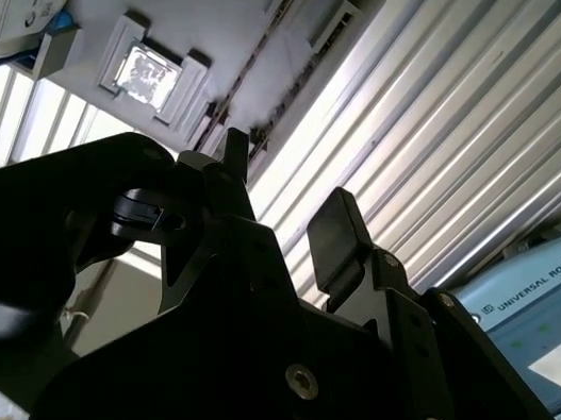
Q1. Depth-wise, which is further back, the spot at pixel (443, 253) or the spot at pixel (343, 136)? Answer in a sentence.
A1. In this photo, of the spot at pixel (443, 253) and the spot at pixel (343, 136), the more distant one is the spot at pixel (443, 253).

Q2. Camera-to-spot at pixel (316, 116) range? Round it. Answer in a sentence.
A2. The spot at pixel (316, 116) has a depth from the camera of 31 cm.

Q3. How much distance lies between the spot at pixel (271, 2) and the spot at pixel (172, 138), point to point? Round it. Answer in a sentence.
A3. Taking depth into account, the spot at pixel (271, 2) and the spot at pixel (172, 138) are 12 cm apart.

